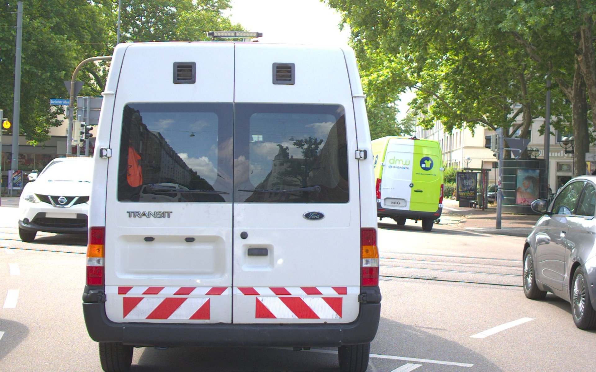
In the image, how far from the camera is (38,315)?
10.4 meters

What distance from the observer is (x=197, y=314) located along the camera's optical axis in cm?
676

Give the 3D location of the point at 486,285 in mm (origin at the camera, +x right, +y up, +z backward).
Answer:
(2480, -1341, -13871)

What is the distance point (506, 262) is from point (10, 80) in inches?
1543

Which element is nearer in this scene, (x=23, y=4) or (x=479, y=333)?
(x=479, y=333)

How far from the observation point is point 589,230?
10439 mm

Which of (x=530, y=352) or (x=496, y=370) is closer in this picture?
(x=496, y=370)

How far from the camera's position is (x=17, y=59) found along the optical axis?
51.8m

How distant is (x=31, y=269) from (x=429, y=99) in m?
53.0

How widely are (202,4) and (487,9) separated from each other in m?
49.8

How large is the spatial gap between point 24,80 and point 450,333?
4608 centimetres

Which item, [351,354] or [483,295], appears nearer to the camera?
[351,354]

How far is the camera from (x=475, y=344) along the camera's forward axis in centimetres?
920

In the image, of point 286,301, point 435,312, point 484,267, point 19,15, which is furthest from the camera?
point 19,15

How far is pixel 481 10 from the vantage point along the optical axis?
3489 cm

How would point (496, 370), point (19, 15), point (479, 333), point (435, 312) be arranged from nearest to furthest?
1. point (496, 370)
2. point (479, 333)
3. point (435, 312)
4. point (19, 15)

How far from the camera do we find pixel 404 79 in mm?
59431

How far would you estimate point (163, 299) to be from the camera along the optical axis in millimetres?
6722

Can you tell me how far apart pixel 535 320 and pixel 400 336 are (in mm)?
1921

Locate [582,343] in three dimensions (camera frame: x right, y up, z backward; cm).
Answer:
(253, -142, -939)

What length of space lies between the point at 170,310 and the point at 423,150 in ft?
76.3

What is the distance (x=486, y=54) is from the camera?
52.4 metres

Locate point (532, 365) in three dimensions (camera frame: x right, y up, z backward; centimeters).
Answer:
(186, -143, -837)
